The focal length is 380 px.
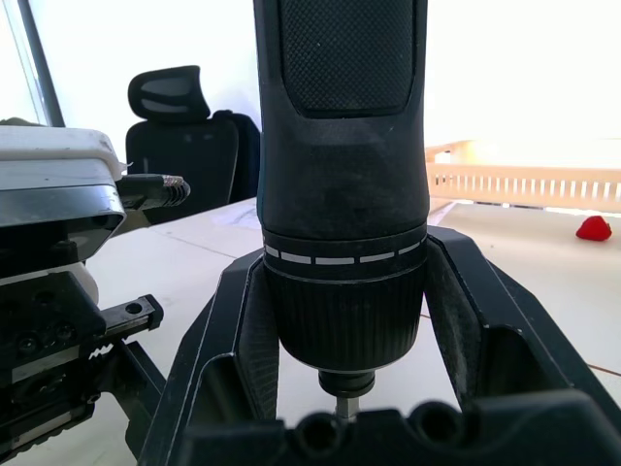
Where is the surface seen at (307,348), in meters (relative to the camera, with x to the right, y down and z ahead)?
(-0.001, 0.026, 0.084)

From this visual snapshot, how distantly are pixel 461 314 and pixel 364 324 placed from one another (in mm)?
20

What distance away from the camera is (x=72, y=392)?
12.4 cm

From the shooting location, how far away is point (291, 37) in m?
0.066

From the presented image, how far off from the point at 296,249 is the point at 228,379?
0.088ft

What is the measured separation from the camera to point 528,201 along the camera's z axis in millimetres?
420

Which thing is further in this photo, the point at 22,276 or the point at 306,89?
the point at 22,276

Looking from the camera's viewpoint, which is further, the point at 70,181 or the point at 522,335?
the point at 70,181

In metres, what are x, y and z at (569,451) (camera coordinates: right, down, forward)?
(0.030, 0.026, 0.044)

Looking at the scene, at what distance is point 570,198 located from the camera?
0.391 meters

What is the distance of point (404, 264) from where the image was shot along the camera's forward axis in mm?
76

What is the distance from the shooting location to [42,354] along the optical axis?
0.104 meters

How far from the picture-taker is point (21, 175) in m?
0.082

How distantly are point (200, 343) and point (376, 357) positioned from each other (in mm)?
39

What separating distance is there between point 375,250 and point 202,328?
35 mm

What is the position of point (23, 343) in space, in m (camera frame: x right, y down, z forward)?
(-0.079, 0.031, 0.103)

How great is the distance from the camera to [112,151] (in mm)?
98

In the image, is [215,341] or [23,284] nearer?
[215,341]

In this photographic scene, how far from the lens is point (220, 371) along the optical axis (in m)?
0.061

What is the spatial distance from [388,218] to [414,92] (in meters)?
0.024
